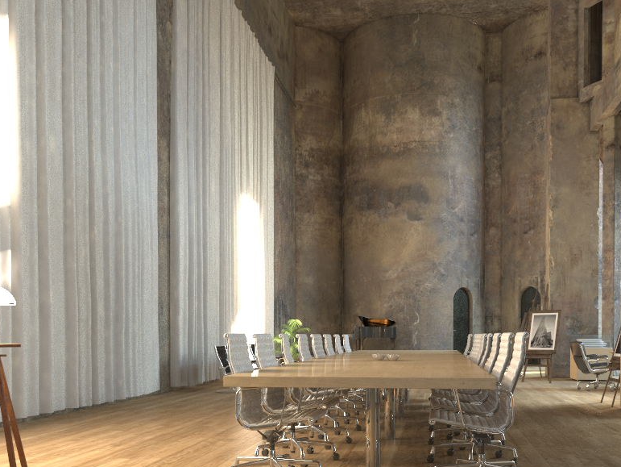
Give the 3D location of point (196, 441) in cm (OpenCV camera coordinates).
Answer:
(-108, 196, 651)

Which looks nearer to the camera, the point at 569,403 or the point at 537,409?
the point at 537,409

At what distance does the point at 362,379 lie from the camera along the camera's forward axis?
13.3 feet

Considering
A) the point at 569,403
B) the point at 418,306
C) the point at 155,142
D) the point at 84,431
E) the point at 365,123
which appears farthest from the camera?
the point at 365,123

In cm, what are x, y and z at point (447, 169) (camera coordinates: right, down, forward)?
(454, -206, 2411)

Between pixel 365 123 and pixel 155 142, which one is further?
pixel 365 123

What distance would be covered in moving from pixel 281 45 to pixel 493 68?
25.5ft

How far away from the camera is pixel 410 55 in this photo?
80.6 ft

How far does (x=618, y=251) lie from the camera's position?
57.0 ft

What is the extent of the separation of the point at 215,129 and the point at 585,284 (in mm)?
9048

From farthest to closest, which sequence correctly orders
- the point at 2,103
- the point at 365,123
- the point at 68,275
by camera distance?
the point at 365,123 > the point at 68,275 > the point at 2,103

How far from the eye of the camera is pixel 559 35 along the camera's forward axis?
17.4 metres

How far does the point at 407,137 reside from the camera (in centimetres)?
2422

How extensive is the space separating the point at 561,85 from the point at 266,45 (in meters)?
8.39

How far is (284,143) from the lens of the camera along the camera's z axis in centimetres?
2335

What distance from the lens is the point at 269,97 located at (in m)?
20.7

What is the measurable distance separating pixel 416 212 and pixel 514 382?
64.7 ft

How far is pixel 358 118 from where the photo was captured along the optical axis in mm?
25322

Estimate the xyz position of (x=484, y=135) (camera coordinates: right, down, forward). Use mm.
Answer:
(6090, -3345, 25621)

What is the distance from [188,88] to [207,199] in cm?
211

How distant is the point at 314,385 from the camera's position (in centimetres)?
409

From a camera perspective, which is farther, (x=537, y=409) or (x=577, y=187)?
(x=577, y=187)

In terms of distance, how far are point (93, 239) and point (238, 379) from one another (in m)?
6.19
